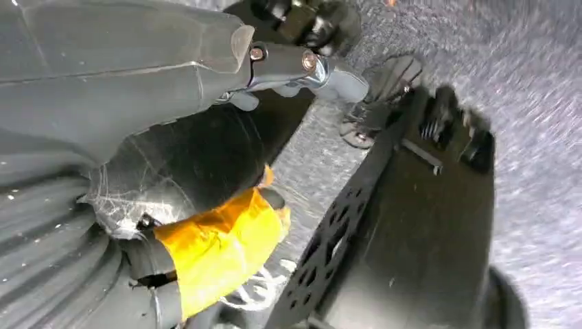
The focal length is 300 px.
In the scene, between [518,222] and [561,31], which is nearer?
[561,31]

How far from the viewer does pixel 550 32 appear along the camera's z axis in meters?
0.53

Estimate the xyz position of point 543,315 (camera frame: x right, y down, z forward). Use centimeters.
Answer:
(65.0, 39.3, 76.1)

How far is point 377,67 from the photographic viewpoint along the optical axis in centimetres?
65.3

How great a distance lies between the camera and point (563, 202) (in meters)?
0.67

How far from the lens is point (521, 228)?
0.72 metres

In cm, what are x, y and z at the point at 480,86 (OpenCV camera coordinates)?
(38.4, -16.7, 60.7)

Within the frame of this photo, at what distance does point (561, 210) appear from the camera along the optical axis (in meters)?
0.68

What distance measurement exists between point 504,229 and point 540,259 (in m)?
0.10

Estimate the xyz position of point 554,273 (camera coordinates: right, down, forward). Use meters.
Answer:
(0.633, 0.265, 0.711)

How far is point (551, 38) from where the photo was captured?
1.752 ft

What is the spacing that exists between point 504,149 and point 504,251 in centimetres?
28.4

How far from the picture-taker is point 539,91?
0.58m

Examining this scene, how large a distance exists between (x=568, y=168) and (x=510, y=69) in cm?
26.4

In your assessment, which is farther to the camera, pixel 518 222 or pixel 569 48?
pixel 518 222

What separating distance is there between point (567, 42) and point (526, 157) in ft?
0.77

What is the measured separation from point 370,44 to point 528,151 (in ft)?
1.37

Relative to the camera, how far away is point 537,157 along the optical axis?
25.10 inches

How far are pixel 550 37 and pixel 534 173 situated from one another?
0.29 meters

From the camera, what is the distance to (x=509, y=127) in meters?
0.63
